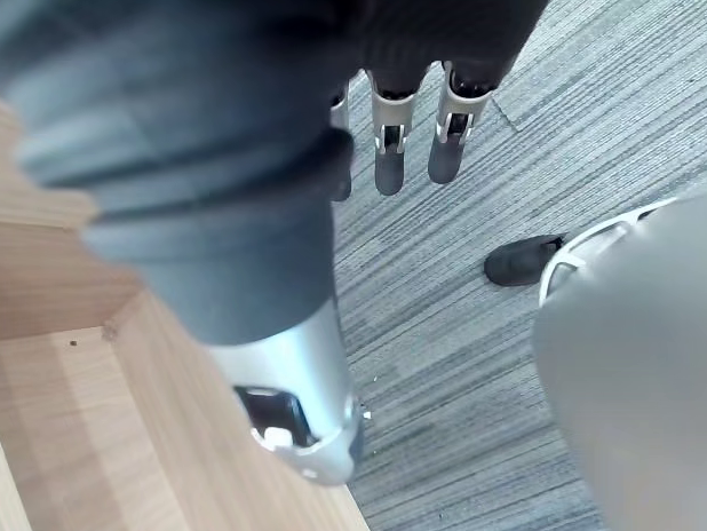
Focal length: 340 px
closer: pixel (697, 314) or pixel (370, 395):
pixel (697, 314)
Euclidean distance the carpet @ (561, 124) to pixel (493, 237) (millimeters):
191
estimated 3D distance, pixel (606, 30) to pixel (405, 285) (millimeters):
476
depth reading for the carpet @ (561, 124) (millimeters):
534
distance camera to pixel (646, 63) (millimeters):
493
depth at pixel (405, 285) (millimeters):
619
camera range to pixel (509, 450) (millimeters):
553
